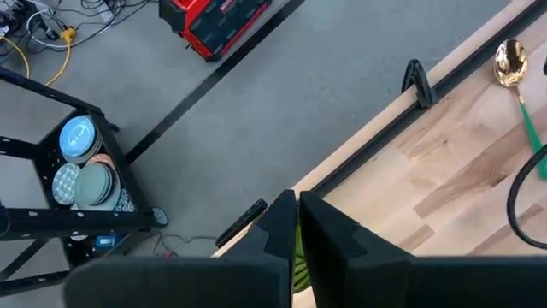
The point at [385, 47]: how much farther than the point at [533, 84], in feet? A rough figure will do.

3 ft.

How far is the point at [211, 93] from the point at [422, 239], in feet? A rough figure will do.

5 ft.

Estimate the true distance between the point at [162, 86] and the point at [385, 47]. Answer in feet. A rough figure will do.

4 ft.

Next, the distance between the point at [326, 108] and the point at [533, 84]. Answer in feet. A rough figure will do.

3 ft.

Tell me how far into the scene the point at [211, 93] sits, measured from the camera. Answer in feet. A rough figure will do.

5 ft.

What's the range from the camera to the point at [326, 108], in feet? A rough figure will do.

4 ft.

What's the range from the camera to the point at [162, 86], in feet? A rough figure will do.

5 ft.

